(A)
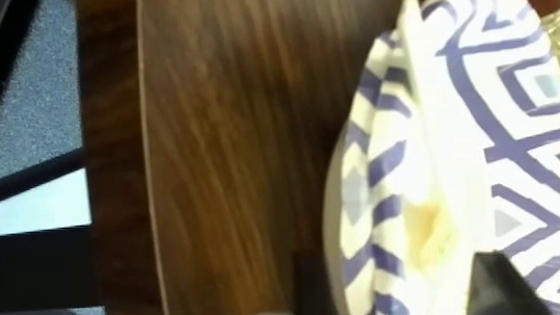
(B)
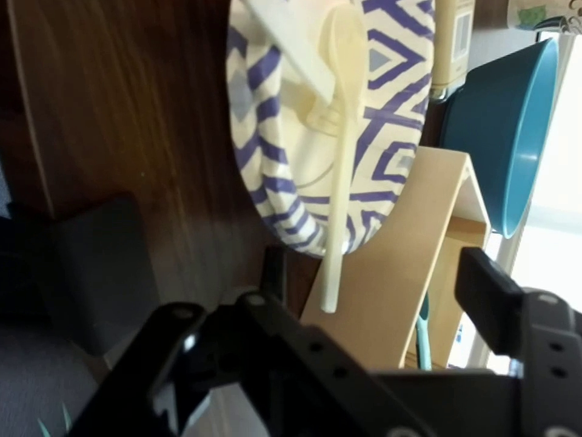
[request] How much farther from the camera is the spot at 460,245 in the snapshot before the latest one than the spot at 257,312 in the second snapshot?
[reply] 79 mm
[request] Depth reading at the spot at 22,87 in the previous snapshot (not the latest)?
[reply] 635 mm
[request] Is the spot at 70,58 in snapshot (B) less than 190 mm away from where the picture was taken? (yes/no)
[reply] yes
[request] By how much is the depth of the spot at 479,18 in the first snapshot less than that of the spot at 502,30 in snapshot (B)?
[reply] 257 mm
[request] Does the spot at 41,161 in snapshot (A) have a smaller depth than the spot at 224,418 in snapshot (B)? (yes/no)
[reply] no
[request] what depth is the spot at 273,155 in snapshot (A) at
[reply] 214 mm
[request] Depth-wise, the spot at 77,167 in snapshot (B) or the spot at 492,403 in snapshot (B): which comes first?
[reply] the spot at 492,403 in snapshot (B)
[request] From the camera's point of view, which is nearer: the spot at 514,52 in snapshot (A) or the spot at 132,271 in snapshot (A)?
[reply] the spot at 132,271 in snapshot (A)
